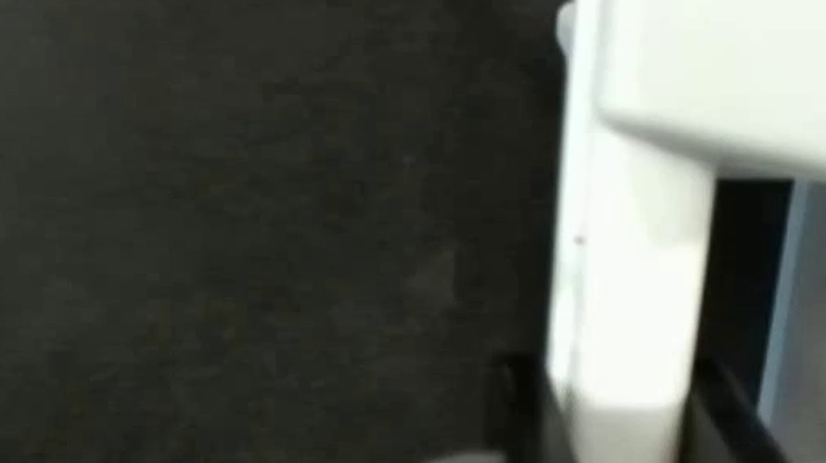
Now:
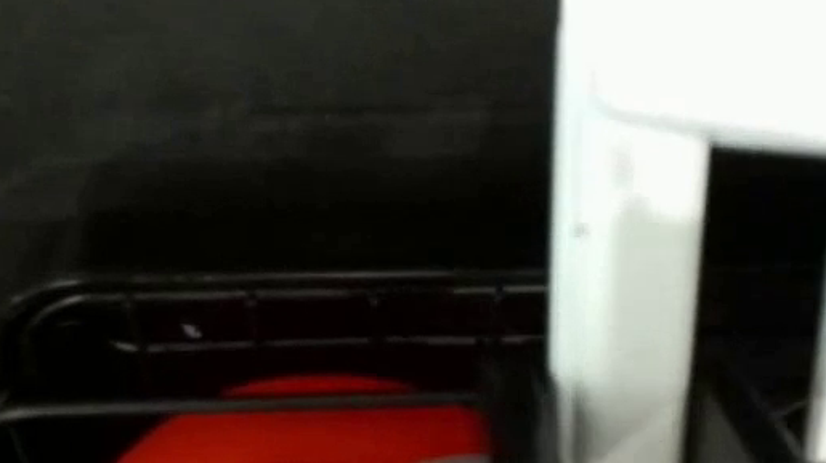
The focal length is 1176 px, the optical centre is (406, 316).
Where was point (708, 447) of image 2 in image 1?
on the gripper
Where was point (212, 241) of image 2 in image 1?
out of view
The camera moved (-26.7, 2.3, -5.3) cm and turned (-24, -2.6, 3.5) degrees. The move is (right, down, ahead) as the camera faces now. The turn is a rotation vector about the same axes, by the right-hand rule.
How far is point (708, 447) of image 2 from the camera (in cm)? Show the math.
Same point in image 1: it moves with the camera, so can't triangulate
Estimated depth ≈ 15.6 cm
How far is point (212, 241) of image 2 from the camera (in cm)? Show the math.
Same point in image 1: out of view, so can't triangulate
Estimated depth ≈ 31.3 cm
